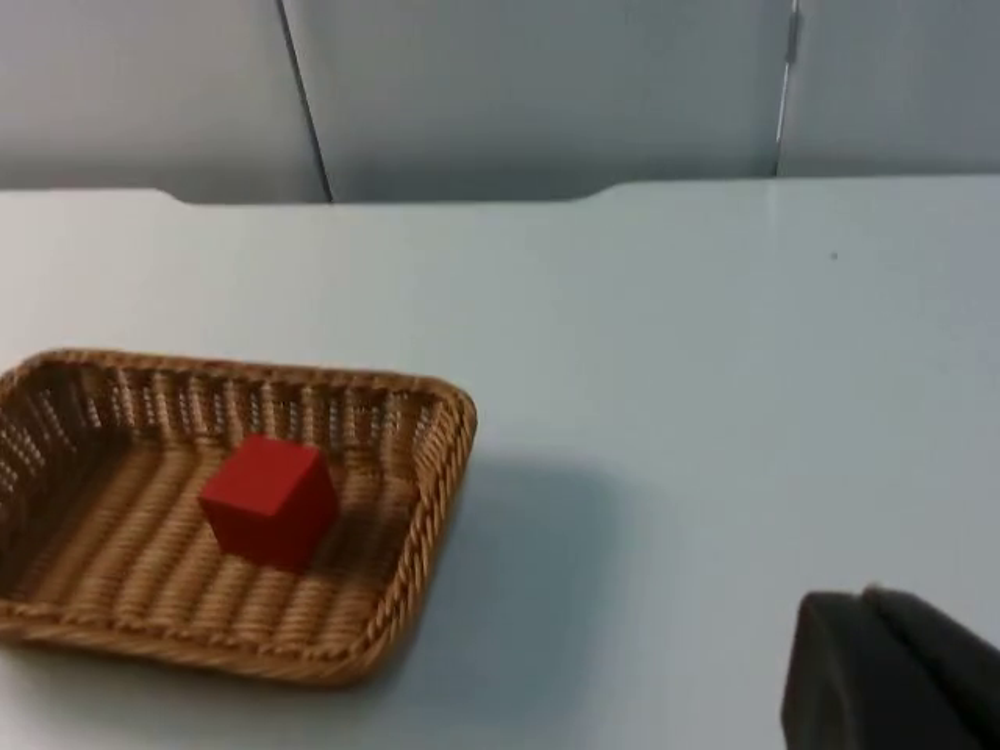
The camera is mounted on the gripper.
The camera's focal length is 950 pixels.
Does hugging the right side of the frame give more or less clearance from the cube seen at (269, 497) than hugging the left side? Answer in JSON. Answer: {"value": "more"}
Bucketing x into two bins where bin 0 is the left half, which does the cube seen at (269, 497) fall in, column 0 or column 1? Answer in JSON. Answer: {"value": "column 0"}
